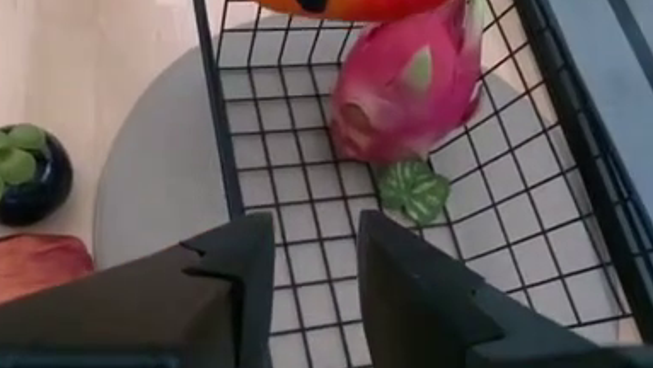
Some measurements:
(1) Compute the depth of the pink dragon fruit at x=408, y=82 in camera coordinates.
(A) 1170 millimeters
(B) 643 millimeters
(C) 353 millimeters
Solution: C
(2) Need the closer of point x=645, y=258 and point x=205, y=208 to the camera.
(A) point x=645, y=258
(B) point x=205, y=208
Solution: B
(3) How far is point x=386, y=128 from me, looking through this camera?
(A) 369 millimeters
(B) 195 millimeters
Solution: A
(4) Which is closer to where the photo was taken from, point x=510, y=254 or point x=381, y=86?
(A) point x=510, y=254
(B) point x=381, y=86
Solution: B
(5) How far is point x=624, y=178 away from the pink dragon fruit at x=408, y=82?
(A) 1943 millimeters
(B) 426 millimeters
(C) 910 millimeters
(D) 200 millimeters
Solution: D
